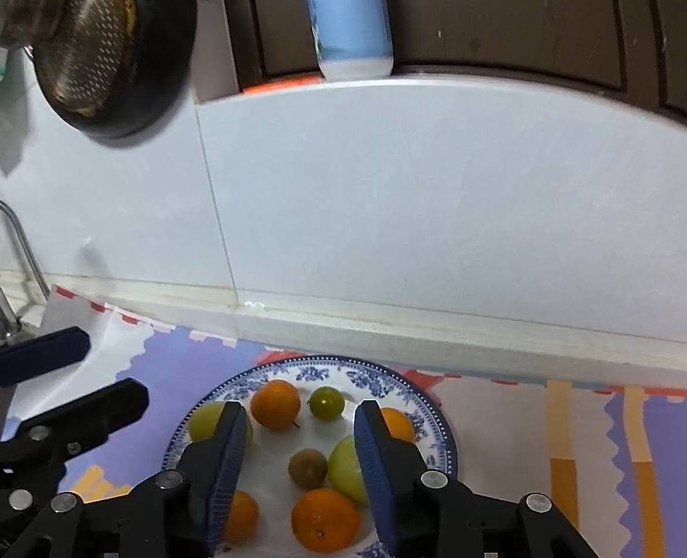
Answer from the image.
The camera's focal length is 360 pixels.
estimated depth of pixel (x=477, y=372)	30.0cm
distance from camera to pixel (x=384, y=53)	23.1cm
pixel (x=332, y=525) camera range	16.8cm
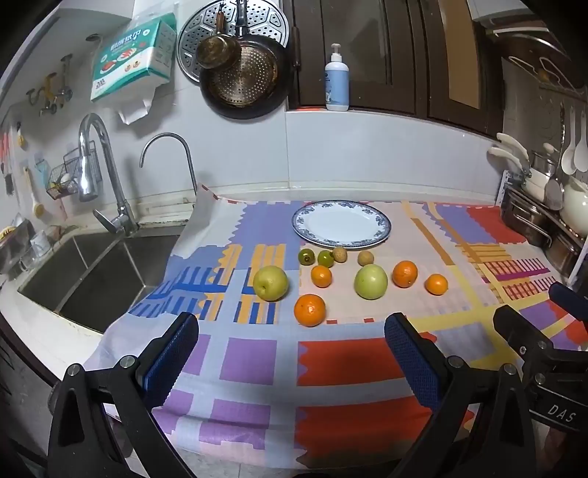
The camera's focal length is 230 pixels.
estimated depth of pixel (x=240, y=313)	30.0cm
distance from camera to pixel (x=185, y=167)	55.8cm
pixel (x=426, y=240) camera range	42.8cm
